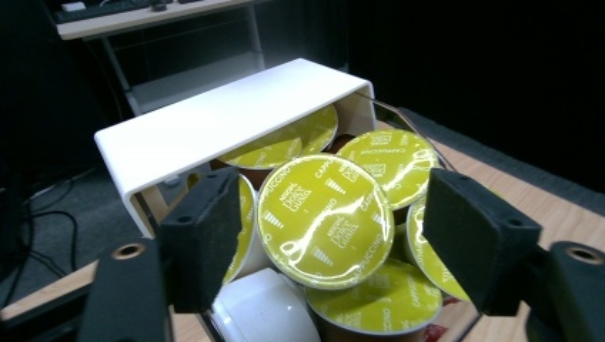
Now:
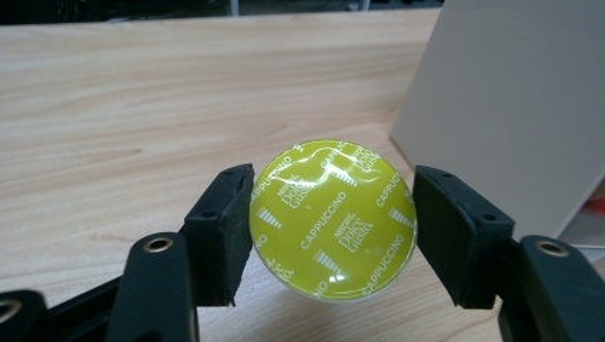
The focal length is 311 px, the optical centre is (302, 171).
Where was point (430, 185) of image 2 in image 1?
on the gripper
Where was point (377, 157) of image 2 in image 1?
moved
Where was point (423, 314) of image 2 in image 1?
out of view
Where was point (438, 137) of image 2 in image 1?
out of view
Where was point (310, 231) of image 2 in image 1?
moved
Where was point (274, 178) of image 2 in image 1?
moved
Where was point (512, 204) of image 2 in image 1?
out of view
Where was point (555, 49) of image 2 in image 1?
out of view
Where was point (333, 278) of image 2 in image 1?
moved
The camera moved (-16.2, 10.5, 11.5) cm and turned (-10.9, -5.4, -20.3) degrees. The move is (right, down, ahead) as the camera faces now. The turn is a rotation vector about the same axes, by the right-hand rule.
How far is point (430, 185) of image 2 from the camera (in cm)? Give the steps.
Same point in image 1: it moves with the camera, so can't triangulate
Depth by eye ≈ 8.6 cm
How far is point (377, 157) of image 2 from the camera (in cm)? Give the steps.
Same point in image 1: it moved, so can't triangulate
Depth by eye ≈ 9.2 cm
